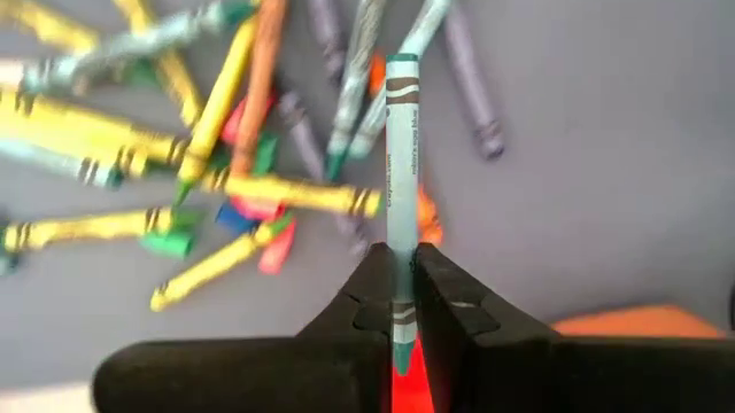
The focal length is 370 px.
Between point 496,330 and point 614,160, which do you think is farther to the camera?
point 614,160

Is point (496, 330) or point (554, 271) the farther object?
point (554, 271)

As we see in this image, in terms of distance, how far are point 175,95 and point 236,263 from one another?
0.077m

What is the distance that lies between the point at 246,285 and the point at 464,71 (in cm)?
14.2

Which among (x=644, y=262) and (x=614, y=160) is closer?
(x=614, y=160)

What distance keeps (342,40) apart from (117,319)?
0.181m

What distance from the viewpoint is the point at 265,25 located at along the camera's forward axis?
135mm

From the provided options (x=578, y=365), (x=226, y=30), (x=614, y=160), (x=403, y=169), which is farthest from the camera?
(x=614, y=160)

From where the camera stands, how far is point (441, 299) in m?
0.075

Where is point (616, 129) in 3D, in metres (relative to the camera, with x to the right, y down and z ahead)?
(0.109, -0.034, 0.162)

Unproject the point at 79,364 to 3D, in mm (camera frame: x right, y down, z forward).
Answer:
(-159, 88, 206)

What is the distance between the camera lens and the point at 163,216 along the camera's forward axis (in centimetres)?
16.9

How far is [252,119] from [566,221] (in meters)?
0.149

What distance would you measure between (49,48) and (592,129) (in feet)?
0.737

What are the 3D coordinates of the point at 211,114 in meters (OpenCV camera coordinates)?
(-0.060, -0.036, 0.145)

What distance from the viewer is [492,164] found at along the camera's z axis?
6.59 inches

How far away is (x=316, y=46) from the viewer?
0.147 meters

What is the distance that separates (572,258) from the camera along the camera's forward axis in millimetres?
186

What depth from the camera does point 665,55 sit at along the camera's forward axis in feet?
0.496

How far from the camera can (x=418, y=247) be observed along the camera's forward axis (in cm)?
10.3

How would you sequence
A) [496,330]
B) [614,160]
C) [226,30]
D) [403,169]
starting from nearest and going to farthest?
[496,330], [403,169], [226,30], [614,160]

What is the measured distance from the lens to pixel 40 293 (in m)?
0.189
